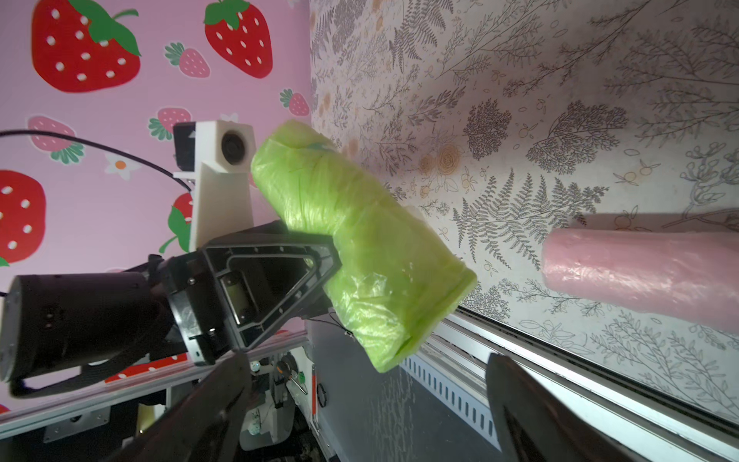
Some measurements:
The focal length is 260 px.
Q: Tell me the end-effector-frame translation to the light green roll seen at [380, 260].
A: right by 6 millimeters, up by 25 millimeters and forward by 33 millimeters
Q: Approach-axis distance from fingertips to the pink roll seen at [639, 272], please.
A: 81 millimeters
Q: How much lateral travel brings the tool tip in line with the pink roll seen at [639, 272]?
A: right by 184 millimeters
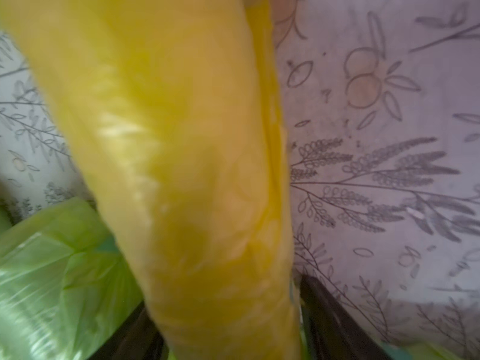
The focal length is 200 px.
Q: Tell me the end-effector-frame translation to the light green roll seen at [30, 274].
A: left by 83 millimeters, up by 19 millimeters and back by 8 millimeters
